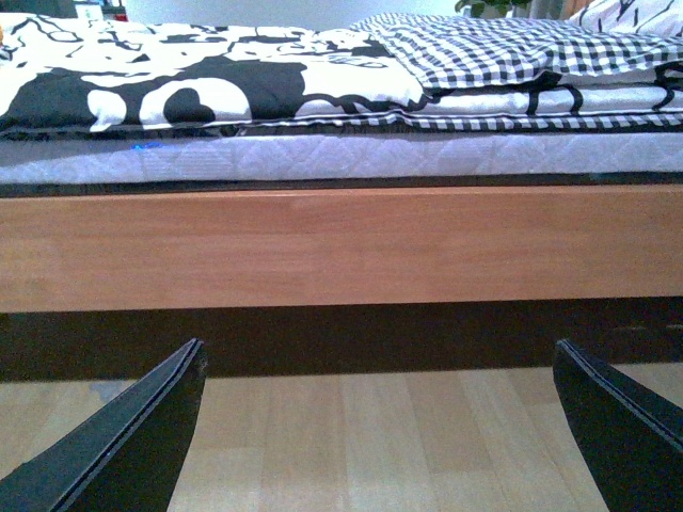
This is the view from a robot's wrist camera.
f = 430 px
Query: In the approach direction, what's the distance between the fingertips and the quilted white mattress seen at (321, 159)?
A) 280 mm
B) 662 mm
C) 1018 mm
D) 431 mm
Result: D)
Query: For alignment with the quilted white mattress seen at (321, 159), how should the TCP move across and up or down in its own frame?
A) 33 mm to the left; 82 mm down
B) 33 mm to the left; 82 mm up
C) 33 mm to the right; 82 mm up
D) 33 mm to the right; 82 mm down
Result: A)
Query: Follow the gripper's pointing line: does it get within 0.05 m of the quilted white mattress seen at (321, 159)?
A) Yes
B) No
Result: B)
